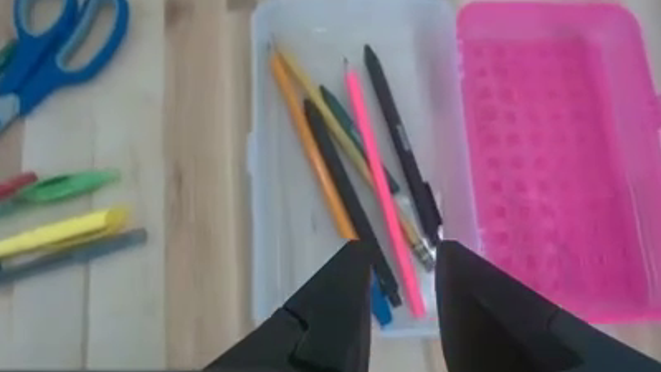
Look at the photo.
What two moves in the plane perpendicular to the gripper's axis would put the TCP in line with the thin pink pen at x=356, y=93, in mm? left: 8; down: 23
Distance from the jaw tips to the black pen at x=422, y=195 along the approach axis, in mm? 220
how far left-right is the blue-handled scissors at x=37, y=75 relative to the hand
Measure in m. left: 0.215
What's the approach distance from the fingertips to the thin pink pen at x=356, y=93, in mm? 260
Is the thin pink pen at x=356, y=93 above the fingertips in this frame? Yes
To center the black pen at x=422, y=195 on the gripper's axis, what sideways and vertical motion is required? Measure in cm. right: 3.4; down: 8.1
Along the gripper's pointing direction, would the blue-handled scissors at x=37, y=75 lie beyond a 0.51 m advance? No
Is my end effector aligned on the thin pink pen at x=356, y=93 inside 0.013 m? No
